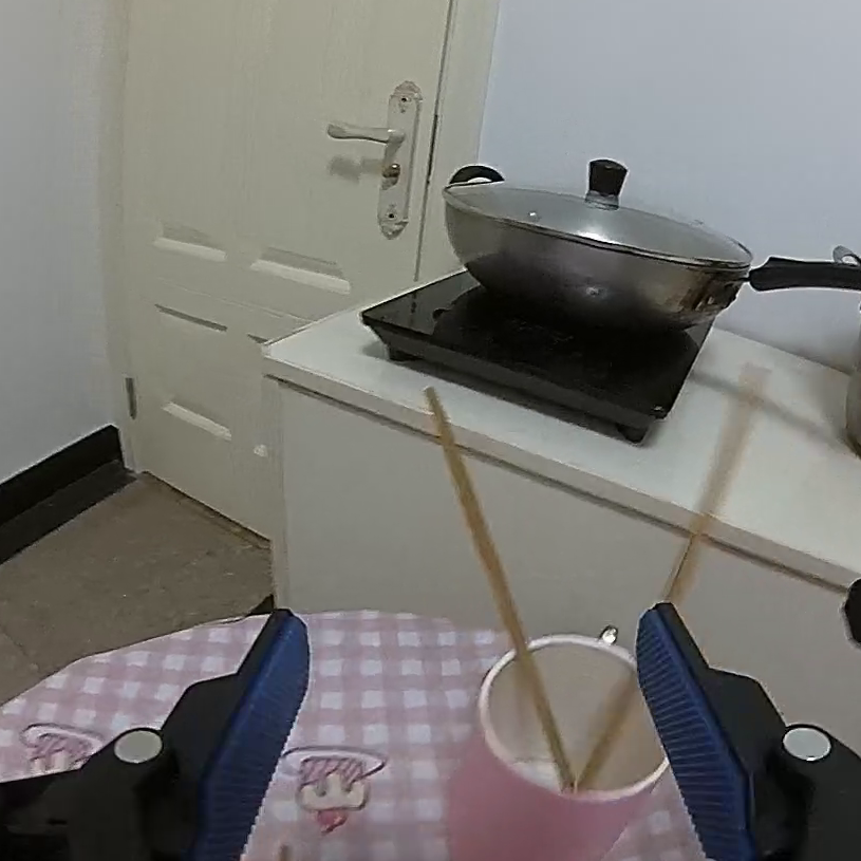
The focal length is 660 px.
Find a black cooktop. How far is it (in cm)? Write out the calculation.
Pixel: (543, 351)
Endpoints: (360, 318), (682, 384)
Size in pixels = sqrt((682 - 360)^2 + (384 - 318)^2) = 329 px
True size ≈ 28.4 cm
Depth = focal length * true size / size in pixels = 660 * 28.4 / 329 = 57.0 cm
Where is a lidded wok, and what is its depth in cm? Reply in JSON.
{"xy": [596, 256], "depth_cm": 51.3}
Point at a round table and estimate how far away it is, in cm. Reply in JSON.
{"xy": [68, 710], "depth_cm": 29.9}
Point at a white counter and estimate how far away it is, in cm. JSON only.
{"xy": [786, 499], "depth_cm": 47.8}
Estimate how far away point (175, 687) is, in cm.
33.4
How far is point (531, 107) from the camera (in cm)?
83.9
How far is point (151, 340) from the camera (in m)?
1.420
